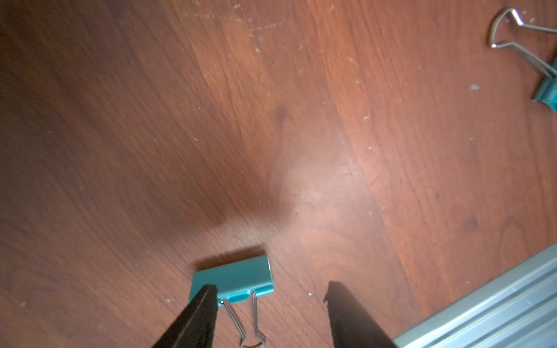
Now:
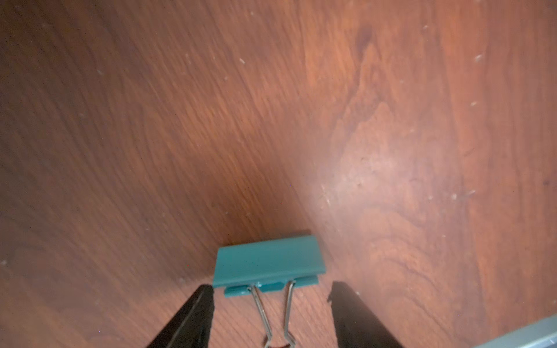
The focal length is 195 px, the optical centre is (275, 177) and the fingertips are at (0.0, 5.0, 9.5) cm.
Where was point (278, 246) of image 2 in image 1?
[239, 267]
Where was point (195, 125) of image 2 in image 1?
[166, 186]
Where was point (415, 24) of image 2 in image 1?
[316, 102]
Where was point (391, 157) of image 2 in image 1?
[316, 191]
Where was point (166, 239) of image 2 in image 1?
[152, 270]
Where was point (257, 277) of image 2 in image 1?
[227, 291]
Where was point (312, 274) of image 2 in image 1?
[270, 284]
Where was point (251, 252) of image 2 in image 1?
[218, 273]
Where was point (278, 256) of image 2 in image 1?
[239, 274]
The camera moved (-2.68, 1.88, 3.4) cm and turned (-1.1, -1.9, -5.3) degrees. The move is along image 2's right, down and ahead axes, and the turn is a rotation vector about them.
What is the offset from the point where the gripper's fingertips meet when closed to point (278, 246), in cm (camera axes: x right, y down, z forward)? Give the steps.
In image 1: (239, 267)
Lens distortion: small
With the camera's turn undone = (239, 267) rotated by (1.1, 1.9, 5.3) degrees = (238, 259)
Shift in x = 238 - 278 = -40 px
Pixels from centre = 238 - 275 = -37 px
Depth = (focal length * move right - pixels from centre * move ahead) / shift = (195 * (-2.68) - (-37) * 3.4) / (-40) = (-522.6 - (-125.8)) / (-40) = -396.8 / (-40) = 9.9 cm
Right of the camera: about 0.2 cm
Down from the camera: about 3.3 cm
From the fingertips = (right, down, depth) - fingertips = (0.2, 3.3, 9.9) - (0.0, 5.0, 9.5) = (0.2, -1.7, 0.4) cm
Would the fingertips close on that exact spot? maybe
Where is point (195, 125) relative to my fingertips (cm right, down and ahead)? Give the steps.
In image 1: (166, 186)
Lens distortion: small, but non-square pixels can throw off triangulation
Depth: about 8.9 cm
Right of the camera: about -3.6 cm
Down from the camera: about -2.2 cm
From the fingertips = (right, down, depth) - fingertips = (-3.6, -2.2, 8.9) - (0.0, 5.0, 9.5) = (-3.6, -7.2, -0.6) cm
Would the fingertips close on that exact spot? no
